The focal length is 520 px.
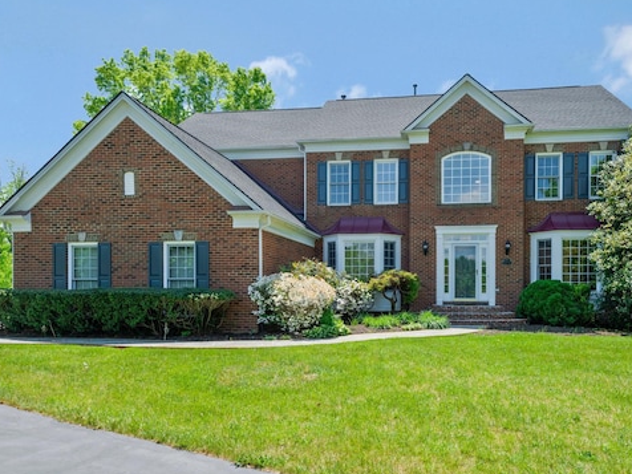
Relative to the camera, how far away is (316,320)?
14.2 meters

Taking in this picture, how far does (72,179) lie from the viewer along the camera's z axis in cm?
1605

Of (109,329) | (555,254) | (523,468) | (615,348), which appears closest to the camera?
(523,468)

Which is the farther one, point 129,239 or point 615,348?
point 129,239

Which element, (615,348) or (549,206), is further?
(549,206)

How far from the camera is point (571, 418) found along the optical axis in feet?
19.1

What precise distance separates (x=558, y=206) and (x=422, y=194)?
15.6 feet

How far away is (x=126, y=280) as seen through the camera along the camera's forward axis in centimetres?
1567

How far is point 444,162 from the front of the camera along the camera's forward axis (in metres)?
18.2

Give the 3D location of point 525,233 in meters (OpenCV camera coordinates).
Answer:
(7.31, -0.14, 17.79)

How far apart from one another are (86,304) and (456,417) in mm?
11351

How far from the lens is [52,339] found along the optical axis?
13.9m

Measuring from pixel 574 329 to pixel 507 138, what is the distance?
6.98m

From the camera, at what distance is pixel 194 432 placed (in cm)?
545

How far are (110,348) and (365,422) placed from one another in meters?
7.93

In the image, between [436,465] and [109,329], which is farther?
[109,329]

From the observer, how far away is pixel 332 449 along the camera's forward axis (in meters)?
4.89

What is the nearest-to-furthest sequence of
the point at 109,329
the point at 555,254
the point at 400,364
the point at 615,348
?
the point at 400,364
the point at 615,348
the point at 109,329
the point at 555,254

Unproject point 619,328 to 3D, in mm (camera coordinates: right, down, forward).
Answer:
(9309, 2809, 15362)

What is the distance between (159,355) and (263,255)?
193 inches

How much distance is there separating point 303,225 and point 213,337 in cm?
598

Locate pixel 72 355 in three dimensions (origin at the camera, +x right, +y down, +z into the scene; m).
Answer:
(-4.75, 2.32, 10.64)

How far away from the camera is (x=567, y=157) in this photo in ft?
58.3
